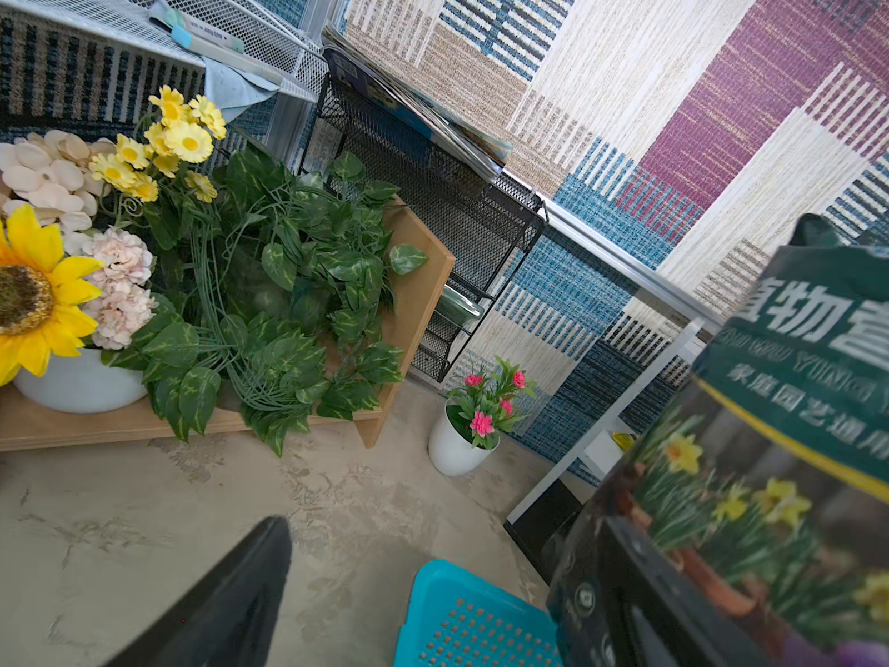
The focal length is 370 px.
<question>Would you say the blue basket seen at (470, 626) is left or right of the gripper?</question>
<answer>right</answer>
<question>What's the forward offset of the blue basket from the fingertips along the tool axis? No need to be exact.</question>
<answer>12 cm</answer>
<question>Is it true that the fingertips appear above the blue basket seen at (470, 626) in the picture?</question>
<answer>yes</answer>
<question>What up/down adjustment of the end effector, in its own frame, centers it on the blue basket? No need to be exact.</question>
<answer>down: 29 cm</answer>
